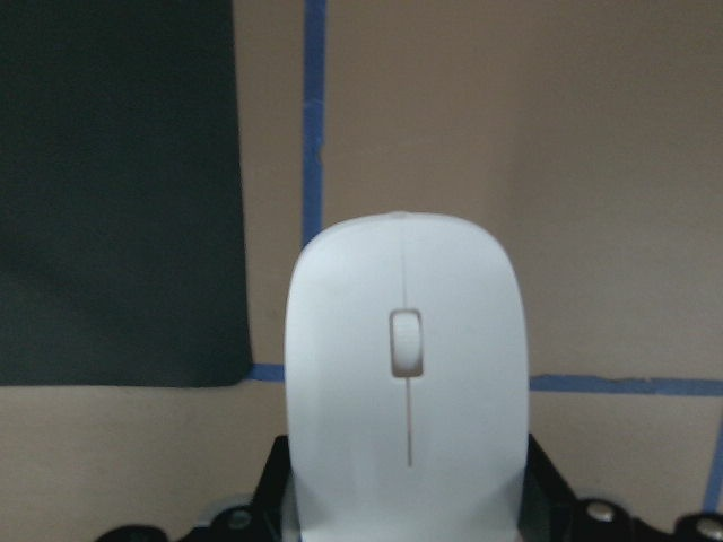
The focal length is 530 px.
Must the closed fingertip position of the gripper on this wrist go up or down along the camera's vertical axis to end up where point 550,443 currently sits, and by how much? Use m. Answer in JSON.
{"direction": "down", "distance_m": 0.039}

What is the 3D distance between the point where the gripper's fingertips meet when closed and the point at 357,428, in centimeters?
3.7

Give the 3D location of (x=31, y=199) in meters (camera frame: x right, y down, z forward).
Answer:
(-0.156, -0.034, 0.246)

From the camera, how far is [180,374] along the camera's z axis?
0.273 meters

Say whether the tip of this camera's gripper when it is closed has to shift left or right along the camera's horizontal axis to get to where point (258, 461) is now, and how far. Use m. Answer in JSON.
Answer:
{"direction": "left", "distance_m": 0.070}

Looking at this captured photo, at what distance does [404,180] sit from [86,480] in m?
0.235

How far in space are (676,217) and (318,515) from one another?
0.777ft

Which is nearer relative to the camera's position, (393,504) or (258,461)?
(393,504)

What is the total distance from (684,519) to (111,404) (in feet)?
0.860

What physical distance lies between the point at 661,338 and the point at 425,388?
0.212m

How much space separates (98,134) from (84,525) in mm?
214

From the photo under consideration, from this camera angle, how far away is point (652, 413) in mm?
294

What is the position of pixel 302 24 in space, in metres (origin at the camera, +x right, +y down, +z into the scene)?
(-0.028, -0.113, 0.240)

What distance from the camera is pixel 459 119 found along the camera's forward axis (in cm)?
25.3

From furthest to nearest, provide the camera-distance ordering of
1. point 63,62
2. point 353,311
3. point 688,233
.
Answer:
point 688,233 > point 63,62 > point 353,311

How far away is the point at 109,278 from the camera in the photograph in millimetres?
258

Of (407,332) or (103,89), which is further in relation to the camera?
(103,89)

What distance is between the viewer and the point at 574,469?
299mm

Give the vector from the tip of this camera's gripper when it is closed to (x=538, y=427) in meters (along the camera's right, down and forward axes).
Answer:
(0.085, 0.029, 0.132)

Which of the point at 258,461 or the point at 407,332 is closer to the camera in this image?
the point at 407,332

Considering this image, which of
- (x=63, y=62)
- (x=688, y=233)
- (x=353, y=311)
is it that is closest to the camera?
(x=353, y=311)

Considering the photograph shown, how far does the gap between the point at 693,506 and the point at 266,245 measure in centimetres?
29.2

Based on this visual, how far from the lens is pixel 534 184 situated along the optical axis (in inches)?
10.31

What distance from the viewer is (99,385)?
27.3cm

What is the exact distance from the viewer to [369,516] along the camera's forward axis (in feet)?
0.446

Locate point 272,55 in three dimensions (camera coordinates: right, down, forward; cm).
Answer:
(-4.2, -9.9, 24.2)

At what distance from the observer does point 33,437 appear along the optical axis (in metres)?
0.278
